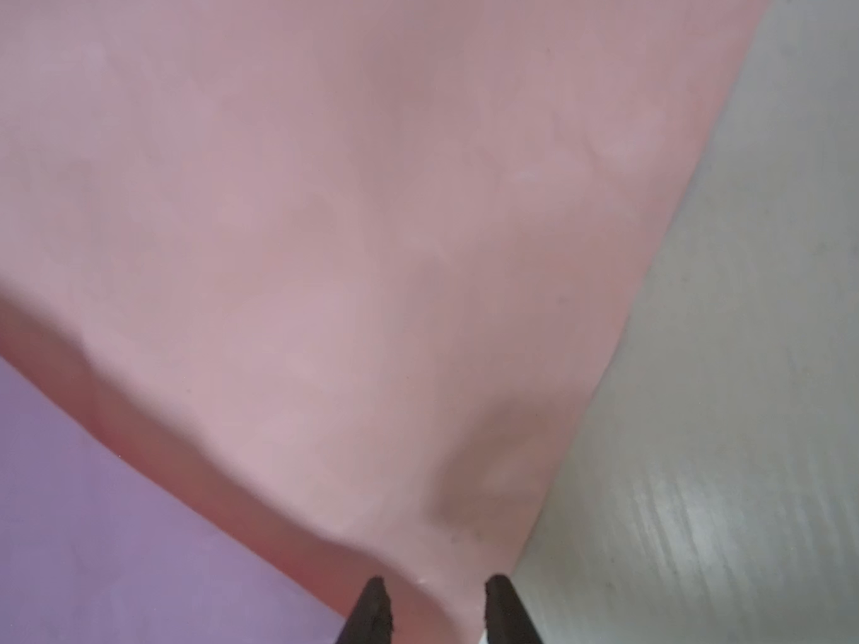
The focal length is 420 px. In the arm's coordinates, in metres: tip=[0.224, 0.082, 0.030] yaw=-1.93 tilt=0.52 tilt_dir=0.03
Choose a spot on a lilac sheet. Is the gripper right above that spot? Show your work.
Lilac sheet: at (39, 606)
Going straight down, the gripper lands at: (450, 553)
Gap right in the picture ≈ -0.136 m
Gap up in the picture ≈ -0.025 m
Picture right, in the arm's axes = (cos(yaw), sin(yaw)) = (cos(-1.93), sin(-1.93)) = (-0.352, -0.936)
Picture up, in the arm's axes = (-sin(yaw), cos(yaw)) = (0.936, -0.352)
Move = gap right × picture right + gap up × picture up = -0.136 × (-0.352, -0.936) + (-0.025) × (0.936, -0.352) = (0.024, 0.136) m
Target = tip + move = (0.224, 0.082) + (0.024, 0.136) = (0.248, 0.218) m
Length of the move = √(0.024² + 0.136²) = 0.138 m
Lined up (within 0.02 m)? 0.138 ≥ 0.02, so no
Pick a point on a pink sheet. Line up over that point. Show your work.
Pink sheet: at (295, 222)
Going straight down, the gripper lands at: (450, 553)
Gap right in the picture ≈ -0.043 m
Gap up in the picture ≈ 0.086 m
Picture right, in the arm's axes = (cos(yaw), sin(yaw)) = (cos(-1.93), sin(-1.93)) = (-0.352, -0.936)
Picture up, in the arm's axes = (-sin(yaw), cos(yaw)) = (0.936, -0.352)
Move = gap right × picture right + gap up × picture up = -0.043 × (-0.352, -0.936) + 0.086 × (0.936, -0.352) = (0.096, 0.010) m
Target = tip + move = (0.224, 0.082) + (0.096, 0.010) = (0.320, 0.092) m
Length of the move = √(0.096² + 0.010²) = 0.097 m
Lined up before moving (within 0.02 m)? 0.097 ≥ 0.02, so no
